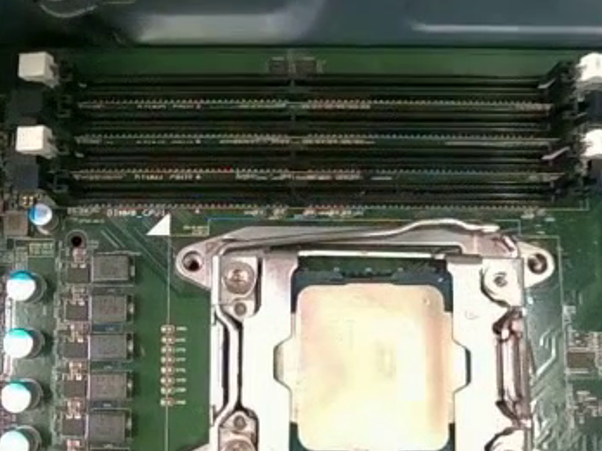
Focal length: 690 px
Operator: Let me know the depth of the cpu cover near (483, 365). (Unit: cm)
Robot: about 18.1 cm
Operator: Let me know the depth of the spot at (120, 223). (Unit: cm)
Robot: about 18.5 cm
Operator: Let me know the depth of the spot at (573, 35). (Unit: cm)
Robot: about 20.3 cm
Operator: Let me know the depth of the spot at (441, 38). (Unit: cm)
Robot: about 20.1 cm
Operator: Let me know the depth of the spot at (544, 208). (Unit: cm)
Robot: about 19.8 cm
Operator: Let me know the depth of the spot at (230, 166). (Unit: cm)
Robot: about 19.0 cm
